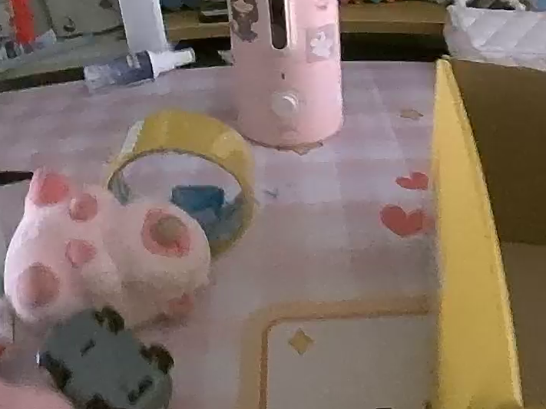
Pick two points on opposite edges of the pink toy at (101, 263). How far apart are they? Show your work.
Physical size ≈ 10.0 cm
Endpoints: (12, 239), (196, 289)
Size in pixels = √((196 - 12)² + (289 - 239)²) = 191 px
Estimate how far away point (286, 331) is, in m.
0.302
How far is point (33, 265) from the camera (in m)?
0.260
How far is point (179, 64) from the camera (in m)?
0.582
